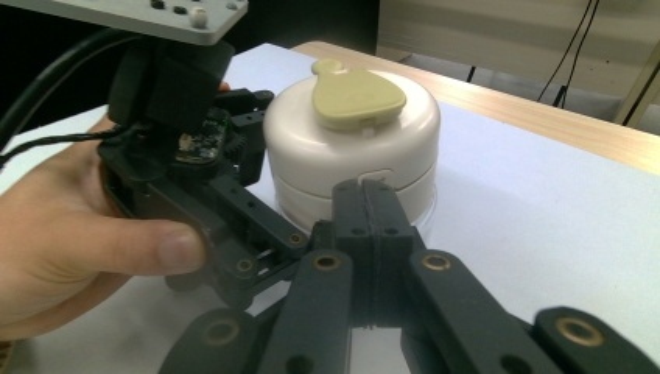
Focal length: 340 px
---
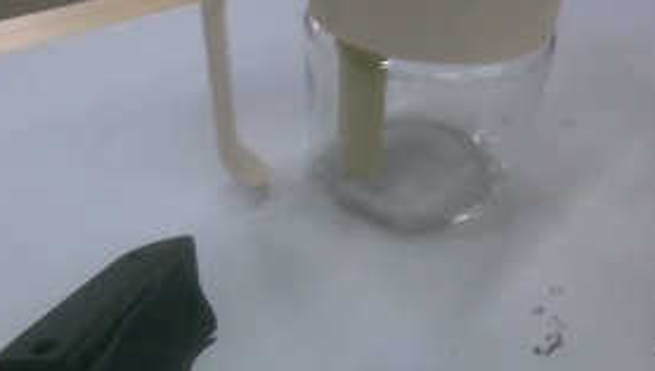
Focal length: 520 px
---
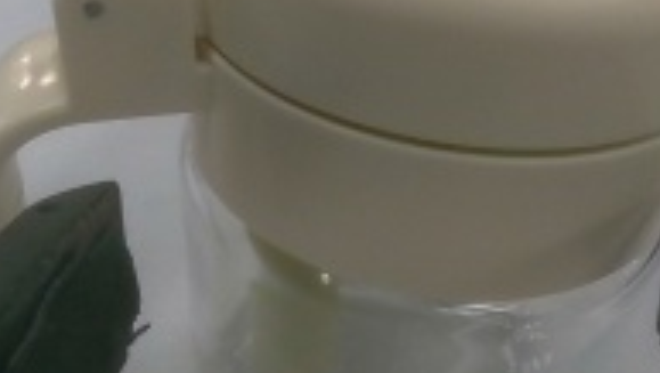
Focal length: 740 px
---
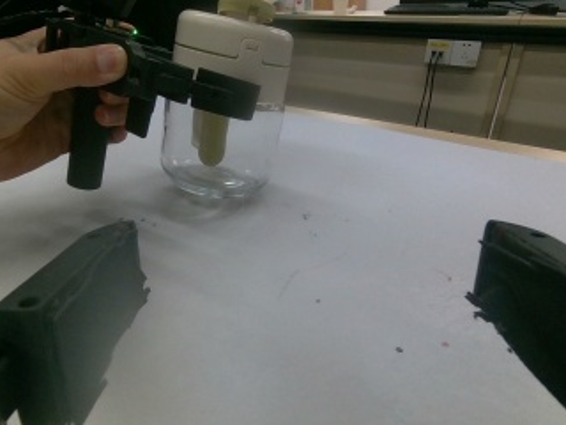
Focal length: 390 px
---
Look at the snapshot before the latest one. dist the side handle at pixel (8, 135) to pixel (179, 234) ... 11 cm.
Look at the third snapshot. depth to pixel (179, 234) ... 21 cm.
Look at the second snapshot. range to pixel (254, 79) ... 28 cm.
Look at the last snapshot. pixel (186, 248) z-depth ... 24 cm.
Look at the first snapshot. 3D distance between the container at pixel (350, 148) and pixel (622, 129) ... 37 cm.
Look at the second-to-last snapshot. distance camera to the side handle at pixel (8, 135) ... 10 cm.
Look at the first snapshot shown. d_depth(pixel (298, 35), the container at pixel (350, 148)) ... 95 cm.
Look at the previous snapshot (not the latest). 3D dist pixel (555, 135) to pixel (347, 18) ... 3 cm.
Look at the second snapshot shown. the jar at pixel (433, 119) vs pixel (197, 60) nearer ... The jar at pixel (433, 119).
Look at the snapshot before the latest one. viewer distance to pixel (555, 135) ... 9 cm.
